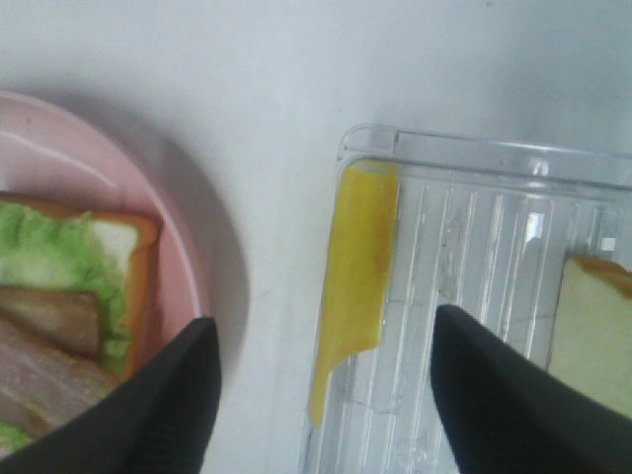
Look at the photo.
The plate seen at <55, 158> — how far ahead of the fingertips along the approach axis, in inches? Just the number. 5.2
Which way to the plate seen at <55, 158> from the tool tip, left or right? left
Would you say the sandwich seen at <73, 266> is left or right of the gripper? left
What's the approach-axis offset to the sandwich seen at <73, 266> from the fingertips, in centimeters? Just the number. 9.6
